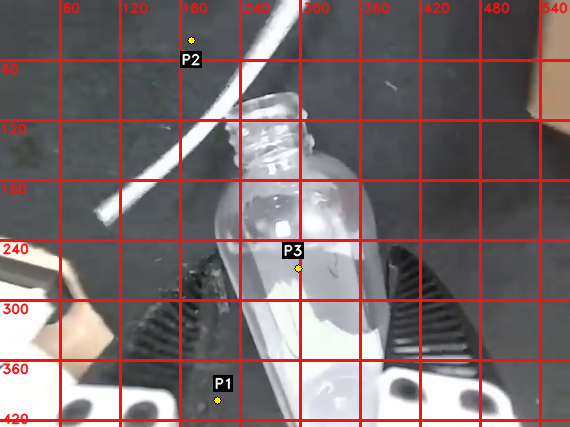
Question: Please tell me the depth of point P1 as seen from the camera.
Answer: 15.9 cm

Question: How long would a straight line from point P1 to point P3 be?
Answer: 8.3 cm

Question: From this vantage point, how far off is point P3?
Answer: 10.9 cm

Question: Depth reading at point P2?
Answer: 10.4 cm

